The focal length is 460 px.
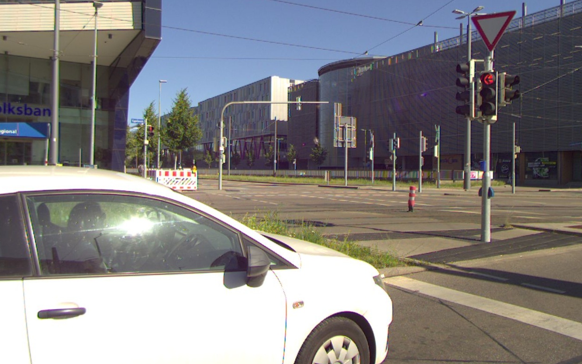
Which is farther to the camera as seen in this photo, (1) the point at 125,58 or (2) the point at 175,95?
(2) the point at 175,95

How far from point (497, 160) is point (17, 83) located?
214 ft

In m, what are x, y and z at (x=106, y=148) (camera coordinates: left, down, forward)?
(13.49, -2.40, 32.80)

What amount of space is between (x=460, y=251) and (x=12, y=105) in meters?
31.0

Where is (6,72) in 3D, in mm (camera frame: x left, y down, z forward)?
(19119, -7043, 29577)

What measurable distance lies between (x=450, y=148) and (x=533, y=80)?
16.4 m

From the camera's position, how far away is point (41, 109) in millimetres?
30428

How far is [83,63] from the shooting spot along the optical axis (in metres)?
32.1

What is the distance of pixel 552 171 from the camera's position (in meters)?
64.9

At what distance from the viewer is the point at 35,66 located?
3041 centimetres

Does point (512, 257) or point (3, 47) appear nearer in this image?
point (512, 257)

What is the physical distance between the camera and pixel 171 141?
35.0 metres

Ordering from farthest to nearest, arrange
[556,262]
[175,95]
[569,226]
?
[175,95] → [569,226] → [556,262]

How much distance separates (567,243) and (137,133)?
131 feet

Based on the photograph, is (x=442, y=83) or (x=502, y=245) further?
(x=442, y=83)

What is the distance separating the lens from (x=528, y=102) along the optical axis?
67.2m

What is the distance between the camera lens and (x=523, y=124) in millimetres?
68152

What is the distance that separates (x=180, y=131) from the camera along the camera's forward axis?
116ft

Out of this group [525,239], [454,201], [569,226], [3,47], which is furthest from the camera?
[3,47]

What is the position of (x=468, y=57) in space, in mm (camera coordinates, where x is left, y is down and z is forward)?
(-3520, -2400, 9320)

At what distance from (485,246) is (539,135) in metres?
66.0

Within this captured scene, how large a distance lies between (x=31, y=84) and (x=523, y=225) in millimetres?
34884

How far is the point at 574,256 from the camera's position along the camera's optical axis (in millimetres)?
7799
